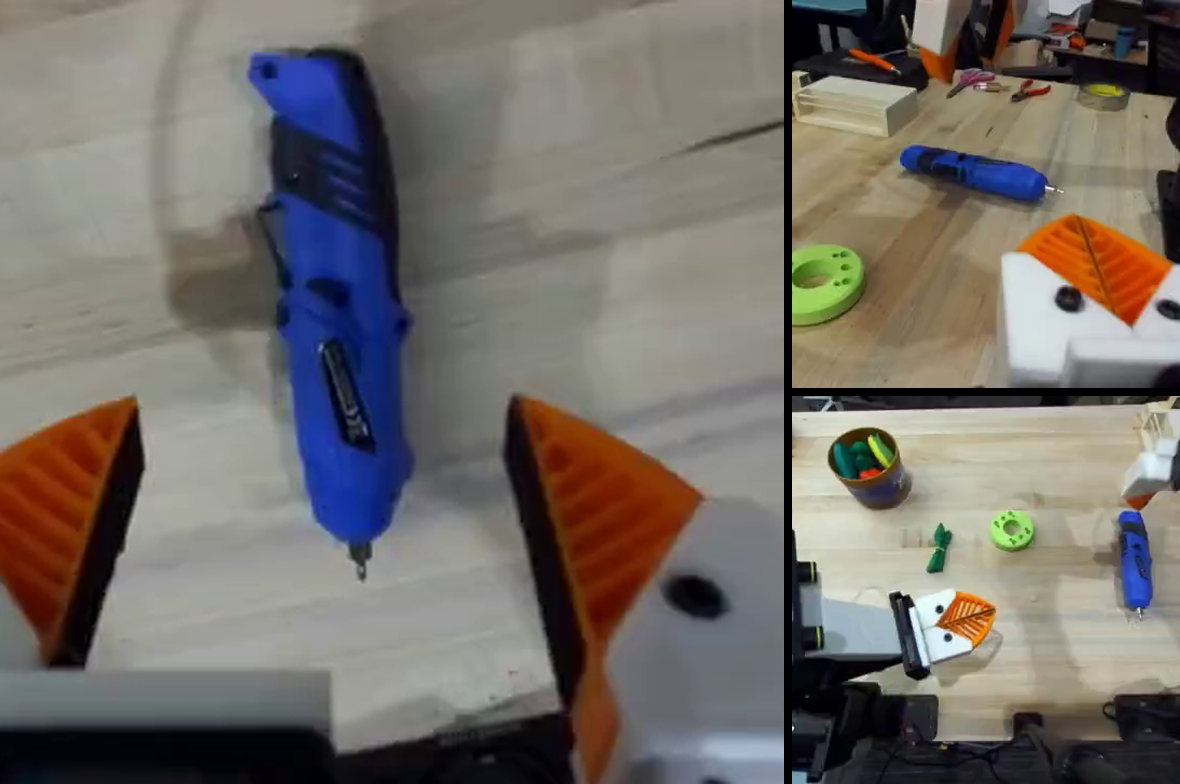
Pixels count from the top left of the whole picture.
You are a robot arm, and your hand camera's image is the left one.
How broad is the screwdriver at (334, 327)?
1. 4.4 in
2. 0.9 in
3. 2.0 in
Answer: 3
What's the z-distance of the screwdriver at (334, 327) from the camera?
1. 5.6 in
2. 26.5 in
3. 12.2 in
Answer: 3
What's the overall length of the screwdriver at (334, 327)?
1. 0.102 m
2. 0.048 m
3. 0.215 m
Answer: 3
